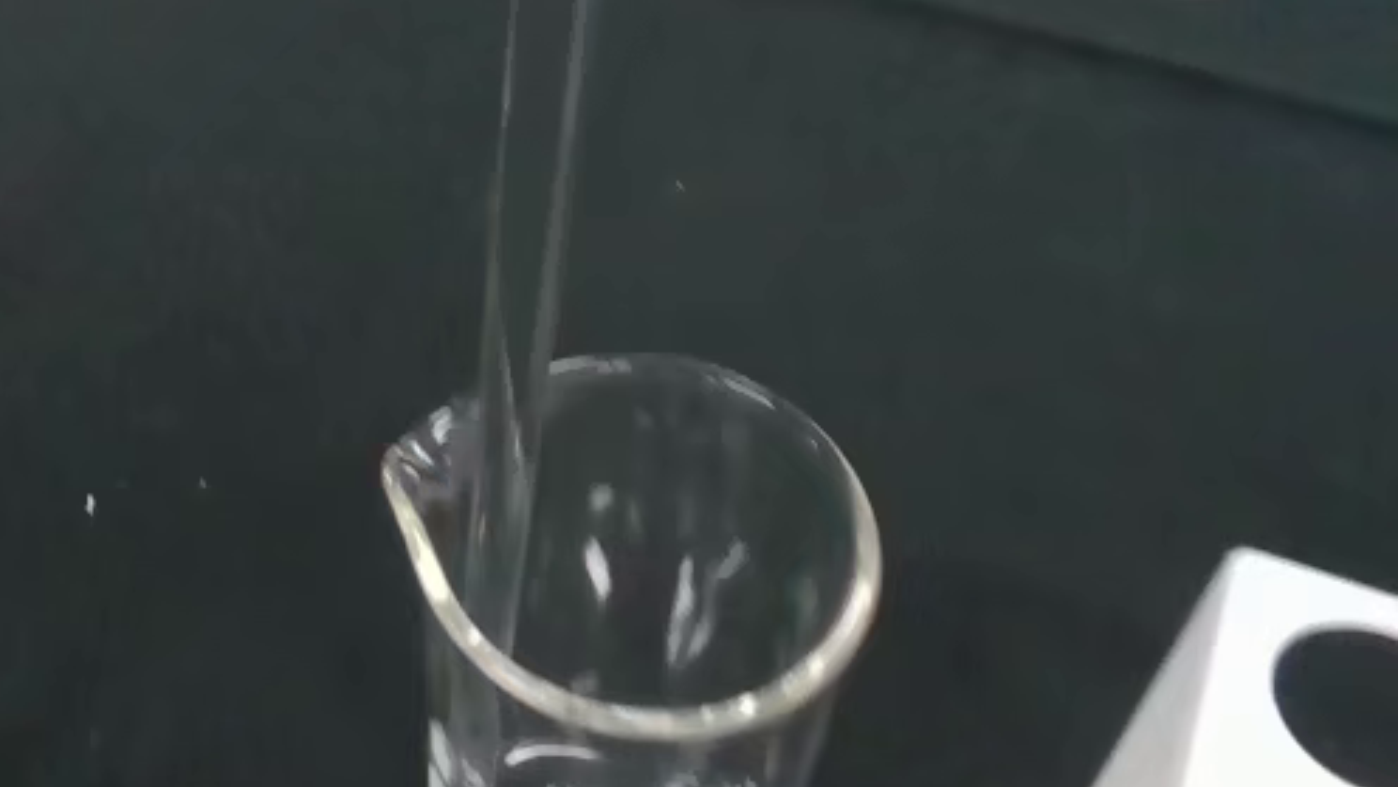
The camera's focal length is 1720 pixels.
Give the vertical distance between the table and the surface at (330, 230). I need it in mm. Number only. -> 0
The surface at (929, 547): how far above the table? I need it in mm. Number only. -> 0
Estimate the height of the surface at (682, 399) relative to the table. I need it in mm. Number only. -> 91
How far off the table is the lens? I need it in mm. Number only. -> 289
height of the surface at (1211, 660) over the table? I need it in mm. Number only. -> 83
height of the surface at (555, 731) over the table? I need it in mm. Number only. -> 89
